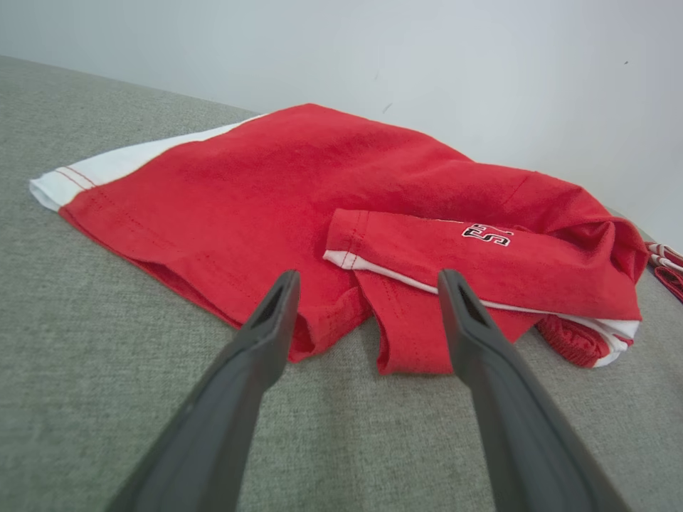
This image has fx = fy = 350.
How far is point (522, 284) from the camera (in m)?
0.17
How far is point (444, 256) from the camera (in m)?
0.18
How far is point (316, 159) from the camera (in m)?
0.20
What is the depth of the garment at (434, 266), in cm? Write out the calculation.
Actual span ~ 30.1 cm
Edges: (59, 168), (639, 321)
Span in pixels = sqrt((639 - 59)**2 + (321 - 168)**2) = 600 px
Distance from the camera = focal length * actual span / span in pixels = 350 * 30.1 / 600 = 17.6 cm
